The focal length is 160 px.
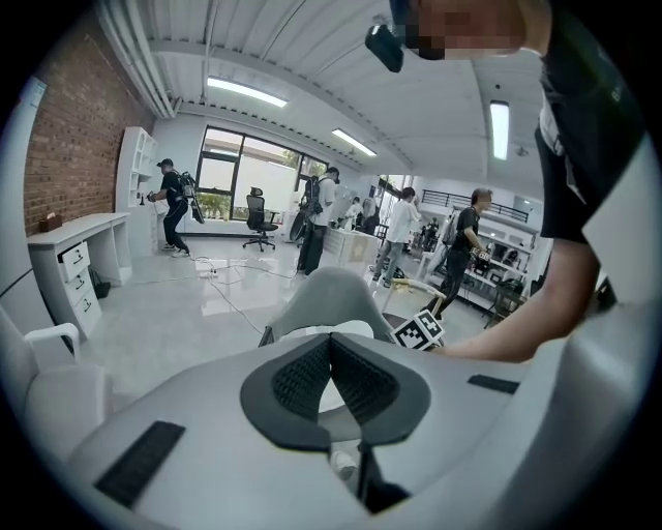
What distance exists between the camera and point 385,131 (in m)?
2.371

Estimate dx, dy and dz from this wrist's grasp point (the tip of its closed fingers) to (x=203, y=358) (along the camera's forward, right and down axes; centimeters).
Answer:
(67.4, -85.6, 60.6)

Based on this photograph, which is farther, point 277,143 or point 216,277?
point 277,143

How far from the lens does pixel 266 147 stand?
3.176m

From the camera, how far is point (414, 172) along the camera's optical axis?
353.6cm

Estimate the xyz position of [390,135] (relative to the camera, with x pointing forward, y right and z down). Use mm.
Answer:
(2421, 1190, -2442)

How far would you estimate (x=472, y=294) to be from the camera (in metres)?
2.608

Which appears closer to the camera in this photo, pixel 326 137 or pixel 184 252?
pixel 184 252

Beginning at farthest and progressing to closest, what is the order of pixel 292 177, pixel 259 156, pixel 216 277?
pixel 292 177, pixel 259 156, pixel 216 277

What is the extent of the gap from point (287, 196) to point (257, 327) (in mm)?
3649

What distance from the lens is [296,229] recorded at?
80.22 inches

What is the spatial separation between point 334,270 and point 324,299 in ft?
0.423

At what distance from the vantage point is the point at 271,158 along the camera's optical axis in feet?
11.050

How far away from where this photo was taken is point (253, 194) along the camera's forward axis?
2.802 m

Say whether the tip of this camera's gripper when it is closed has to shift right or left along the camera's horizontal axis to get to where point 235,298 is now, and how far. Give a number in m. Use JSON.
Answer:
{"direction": "left", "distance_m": 0.972}

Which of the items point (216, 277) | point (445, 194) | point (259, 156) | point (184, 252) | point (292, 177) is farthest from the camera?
point (445, 194)

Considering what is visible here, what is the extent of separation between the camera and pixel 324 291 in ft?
2.082

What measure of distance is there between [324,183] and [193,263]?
2.093 meters

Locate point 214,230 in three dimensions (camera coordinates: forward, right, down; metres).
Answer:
(2.968, -2.516, -0.683)

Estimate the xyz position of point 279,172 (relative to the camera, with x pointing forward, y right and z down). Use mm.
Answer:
(3619, -1264, -2296)

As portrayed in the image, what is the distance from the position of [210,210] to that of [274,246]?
5.880 feet

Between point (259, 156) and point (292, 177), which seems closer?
point (259, 156)

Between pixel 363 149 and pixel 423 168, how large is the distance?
6.137ft

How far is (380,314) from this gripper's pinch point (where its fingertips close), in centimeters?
54.9

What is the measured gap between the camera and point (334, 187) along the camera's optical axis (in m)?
1.873

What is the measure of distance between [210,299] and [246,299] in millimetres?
368

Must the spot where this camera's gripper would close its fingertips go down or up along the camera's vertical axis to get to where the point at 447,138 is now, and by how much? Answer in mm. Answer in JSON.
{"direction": "up", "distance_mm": 2142}
